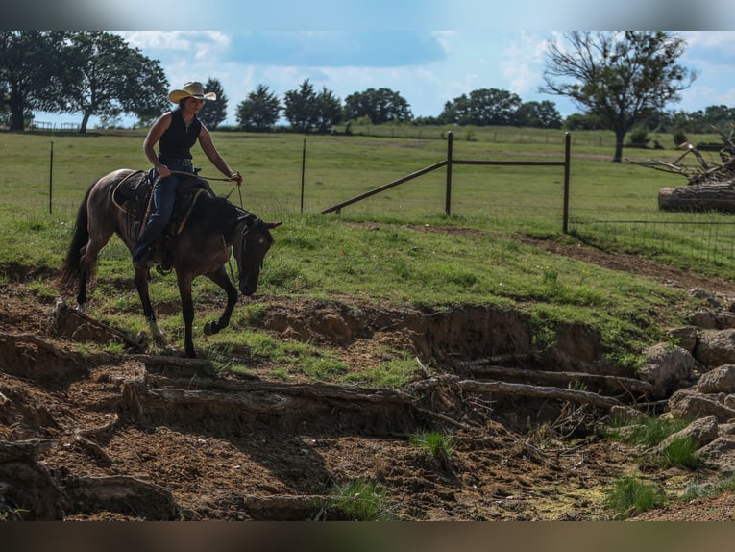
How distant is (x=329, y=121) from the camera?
7400 centimetres

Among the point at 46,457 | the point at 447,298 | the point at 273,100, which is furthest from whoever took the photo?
the point at 273,100

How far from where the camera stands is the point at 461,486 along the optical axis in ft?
32.1

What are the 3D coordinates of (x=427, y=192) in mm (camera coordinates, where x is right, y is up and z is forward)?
(1945, 2713, 32220)

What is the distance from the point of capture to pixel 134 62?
142ft

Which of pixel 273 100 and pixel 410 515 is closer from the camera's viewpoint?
pixel 410 515

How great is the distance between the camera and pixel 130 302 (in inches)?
483

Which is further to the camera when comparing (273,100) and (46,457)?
(273,100)

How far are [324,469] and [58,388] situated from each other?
2.62 metres

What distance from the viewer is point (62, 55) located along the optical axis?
4043cm

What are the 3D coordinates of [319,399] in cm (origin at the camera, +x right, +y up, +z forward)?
(-51, -130, 1041)

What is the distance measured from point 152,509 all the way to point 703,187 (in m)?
21.3

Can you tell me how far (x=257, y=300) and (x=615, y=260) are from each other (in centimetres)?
769

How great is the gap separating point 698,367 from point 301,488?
727 cm

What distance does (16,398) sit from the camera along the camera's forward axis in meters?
8.37

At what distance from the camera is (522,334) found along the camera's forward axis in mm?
13399

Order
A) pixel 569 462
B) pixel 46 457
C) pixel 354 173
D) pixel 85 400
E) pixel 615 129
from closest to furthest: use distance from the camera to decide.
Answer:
pixel 46 457 < pixel 85 400 < pixel 569 462 < pixel 354 173 < pixel 615 129

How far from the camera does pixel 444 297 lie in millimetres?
13547

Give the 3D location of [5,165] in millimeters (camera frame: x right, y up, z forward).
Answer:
(-11779, 3578, 32088)

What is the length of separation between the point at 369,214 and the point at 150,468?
1155cm

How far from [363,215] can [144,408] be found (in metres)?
10.2

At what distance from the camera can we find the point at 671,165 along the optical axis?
2747cm

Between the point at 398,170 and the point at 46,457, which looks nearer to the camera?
the point at 46,457
